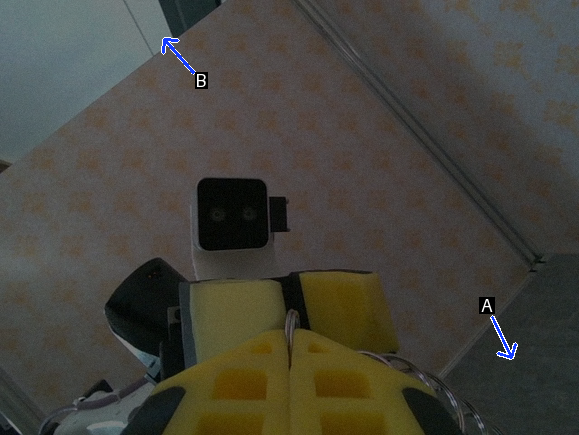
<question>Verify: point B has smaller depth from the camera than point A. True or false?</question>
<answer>False.</answer>
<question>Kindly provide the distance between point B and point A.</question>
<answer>110.9in.</answer>
